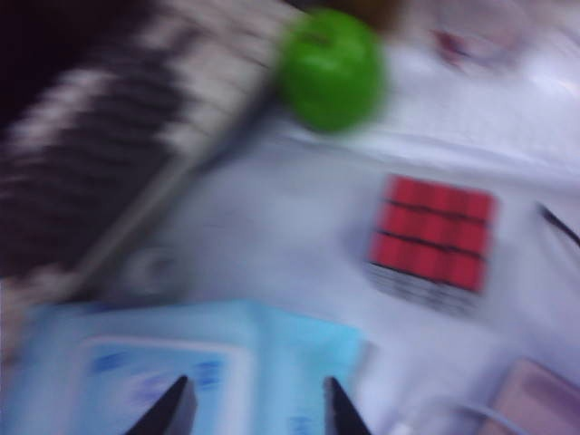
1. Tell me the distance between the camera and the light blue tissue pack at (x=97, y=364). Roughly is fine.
25 cm
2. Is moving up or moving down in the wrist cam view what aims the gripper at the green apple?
up
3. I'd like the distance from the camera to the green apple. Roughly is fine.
27 cm
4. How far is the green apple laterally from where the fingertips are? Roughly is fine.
3 cm to the right
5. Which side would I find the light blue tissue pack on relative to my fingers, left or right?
left
